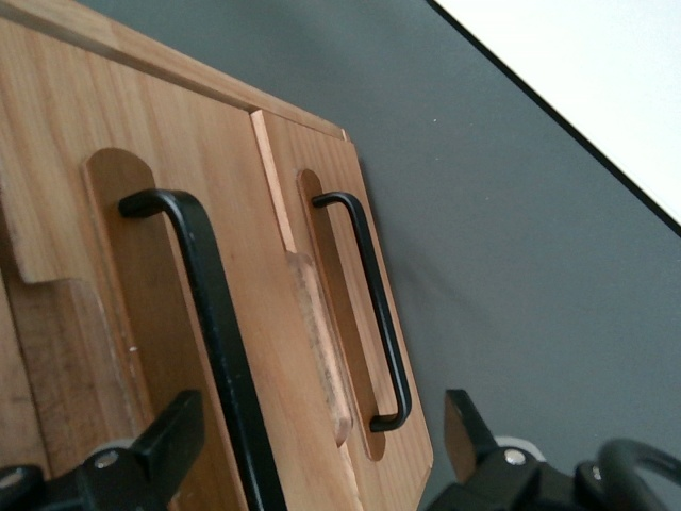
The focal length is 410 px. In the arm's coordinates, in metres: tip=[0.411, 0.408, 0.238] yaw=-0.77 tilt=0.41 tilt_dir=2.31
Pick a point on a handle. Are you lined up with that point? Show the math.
Handle: at (381, 423)
Spot straight below the gripper: (445, 284)
Gap right in the picture ≈ -0.020 m
Gap up in the picture ≈ -0.080 m
Picture right, in the arm's axes = (cos(yaw), sin(yaw)) = (cos(-0.77), sin(-0.77)) = (0.718, -0.696)
Picture up, in the arm's axes = (-sin(yaw), cos(yaw)) = (0.696, 0.718)
Move = gap right · picture right + gap up · picture up = -0.020 · (0.718, -0.696) + (-0.080) · (0.696, 0.718) = (-0.070, -0.044) m
New position = tip + move = (0.411, 0.408) + (-0.070, -0.044) = (0.341, 0.364) m
Length of the move = √((-0.070)² + (-0.044)²) = 0.083 m
Lined up (within 0.02 m)? 0.083 ≥ 0.02, so no
